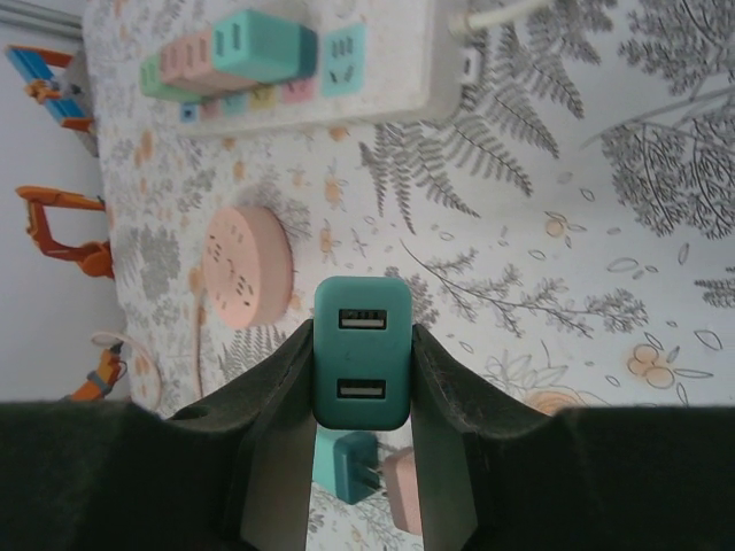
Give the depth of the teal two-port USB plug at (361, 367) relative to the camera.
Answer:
118 mm.
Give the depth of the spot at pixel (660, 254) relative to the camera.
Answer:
169 mm.
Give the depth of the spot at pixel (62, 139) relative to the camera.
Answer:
763 mm.
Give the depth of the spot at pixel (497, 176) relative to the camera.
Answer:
215 mm.
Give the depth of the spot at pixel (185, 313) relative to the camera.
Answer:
521 mm.
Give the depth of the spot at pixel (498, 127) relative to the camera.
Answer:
212 mm.
